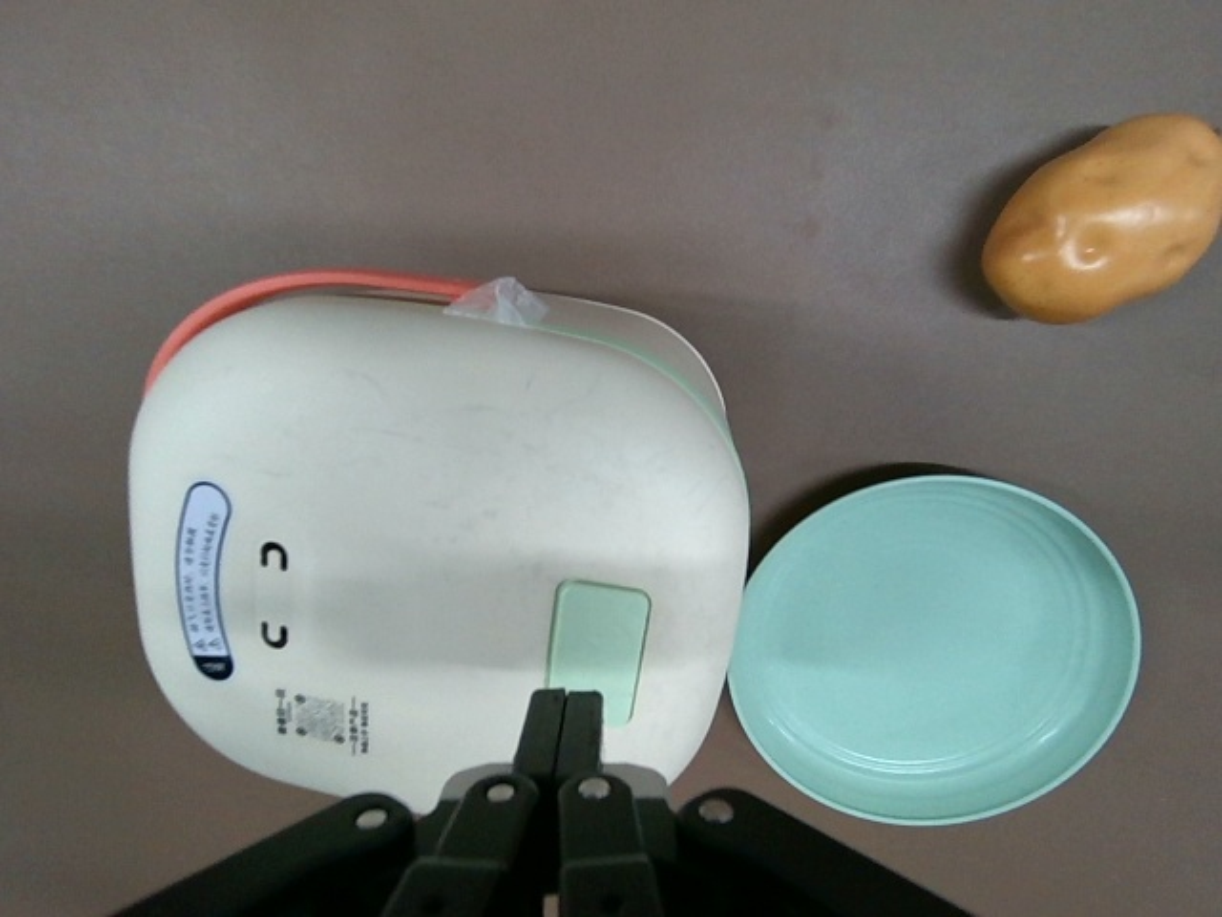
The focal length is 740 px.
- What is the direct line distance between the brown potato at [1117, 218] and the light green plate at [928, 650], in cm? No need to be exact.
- about 22 cm
